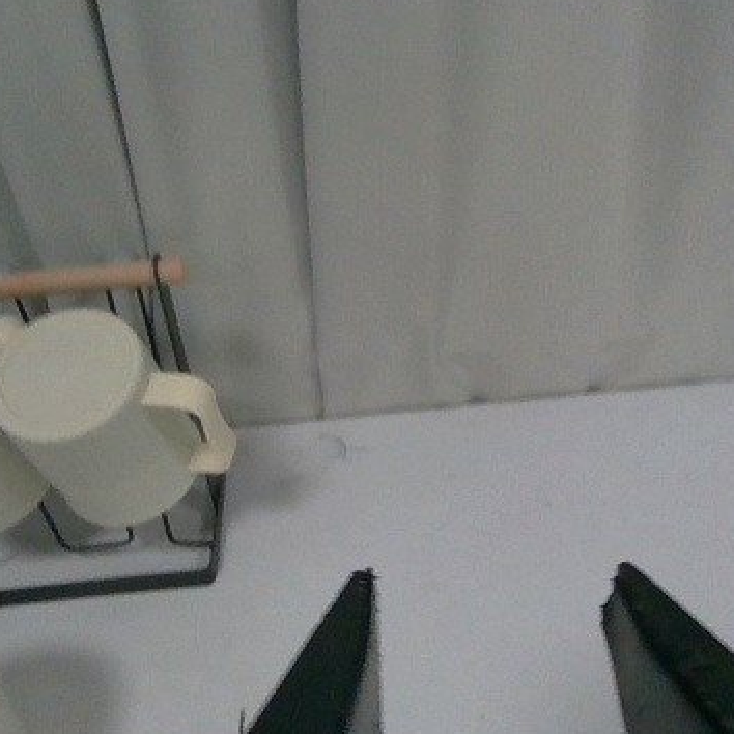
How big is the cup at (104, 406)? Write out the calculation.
Physical size ≈ 11.7 cm
Edge pixels: (31, 323), (182, 495)
Size in pixels = √((182 - 31)² + (495 - 323)²) = 229 px
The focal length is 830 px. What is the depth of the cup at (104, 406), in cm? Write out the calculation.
Depth = focal length · physical size / size in pixels = 830 · 11.7 / 229 = 42.4 cm
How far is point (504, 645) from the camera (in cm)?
44.0
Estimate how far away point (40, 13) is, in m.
0.391
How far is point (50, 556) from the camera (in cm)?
49.6
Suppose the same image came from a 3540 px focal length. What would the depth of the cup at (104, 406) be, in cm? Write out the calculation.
Depth = focal length · physical size / size in pixels = 3540 · 11.7 / 229 = 180.9 cm
